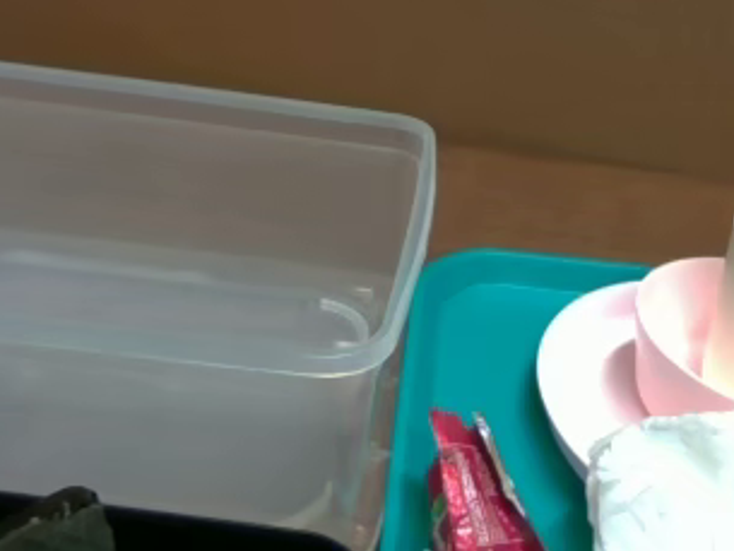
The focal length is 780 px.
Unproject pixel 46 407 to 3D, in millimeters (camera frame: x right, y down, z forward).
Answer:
(-106, 44, 282)

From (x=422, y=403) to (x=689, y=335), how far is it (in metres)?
0.131

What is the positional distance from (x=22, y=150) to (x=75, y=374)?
0.587 ft

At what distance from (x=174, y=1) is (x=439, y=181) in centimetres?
23.6

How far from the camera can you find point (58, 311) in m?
0.399

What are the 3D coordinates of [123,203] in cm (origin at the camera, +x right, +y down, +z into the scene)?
(-11.9, -3.6, 41.4)

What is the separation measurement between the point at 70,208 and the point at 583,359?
268 mm

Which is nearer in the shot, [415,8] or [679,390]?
[679,390]

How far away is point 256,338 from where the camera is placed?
0.388 meters

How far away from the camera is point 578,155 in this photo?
23.44 inches

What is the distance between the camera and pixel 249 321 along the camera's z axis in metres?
0.398

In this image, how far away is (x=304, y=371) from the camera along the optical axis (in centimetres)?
23.1

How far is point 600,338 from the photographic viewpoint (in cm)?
37.9

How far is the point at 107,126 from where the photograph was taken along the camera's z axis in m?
0.390

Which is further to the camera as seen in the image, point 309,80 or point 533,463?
point 309,80

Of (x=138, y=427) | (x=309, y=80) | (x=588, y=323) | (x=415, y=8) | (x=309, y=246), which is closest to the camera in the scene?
(x=138, y=427)

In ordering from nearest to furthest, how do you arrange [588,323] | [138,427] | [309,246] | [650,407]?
1. [138,427]
2. [650,407]
3. [588,323]
4. [309,246]

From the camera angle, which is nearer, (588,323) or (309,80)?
(588,323)

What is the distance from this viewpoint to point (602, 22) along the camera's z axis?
0.537 m

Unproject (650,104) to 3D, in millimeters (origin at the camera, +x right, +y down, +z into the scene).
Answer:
(214, -129, 562)

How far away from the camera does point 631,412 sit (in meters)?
0.340

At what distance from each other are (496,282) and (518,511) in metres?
0.182

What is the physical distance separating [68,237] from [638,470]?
31.3cm
